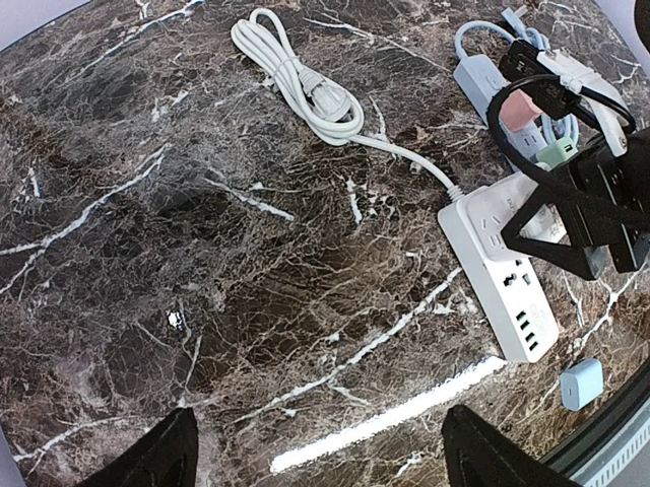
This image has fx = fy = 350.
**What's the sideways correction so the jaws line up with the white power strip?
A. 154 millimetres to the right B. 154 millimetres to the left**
A

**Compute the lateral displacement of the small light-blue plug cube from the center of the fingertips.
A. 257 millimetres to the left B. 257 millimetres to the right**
B

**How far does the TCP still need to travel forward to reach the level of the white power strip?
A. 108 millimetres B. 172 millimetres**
B

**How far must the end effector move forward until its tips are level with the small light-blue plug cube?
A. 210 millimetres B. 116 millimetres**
B

